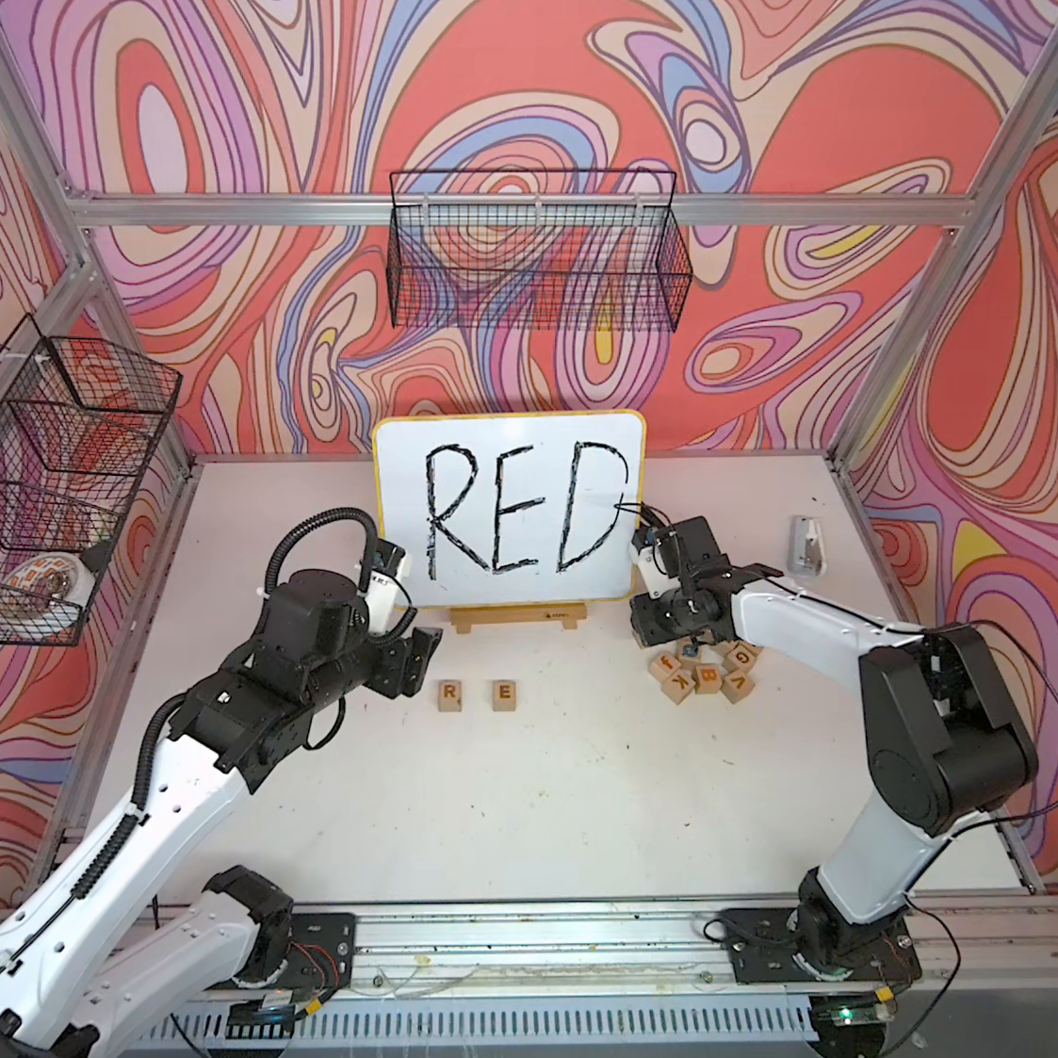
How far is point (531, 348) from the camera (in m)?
1.106
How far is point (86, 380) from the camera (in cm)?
98.6
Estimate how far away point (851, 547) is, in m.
1.104
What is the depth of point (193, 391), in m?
1.156
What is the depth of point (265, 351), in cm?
110.3
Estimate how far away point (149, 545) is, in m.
1.157
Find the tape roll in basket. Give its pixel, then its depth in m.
(63, 575), 0.729 m
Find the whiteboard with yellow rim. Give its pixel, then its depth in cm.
(484, 508), 91.4 cm
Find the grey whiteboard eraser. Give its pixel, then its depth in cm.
(807, 537), 108.6 cm
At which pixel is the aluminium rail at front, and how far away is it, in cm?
(960, 949), 66.7 cm
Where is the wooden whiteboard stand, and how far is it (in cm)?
(463, 618), 96.7 cm
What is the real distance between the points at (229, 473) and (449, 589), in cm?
53.1
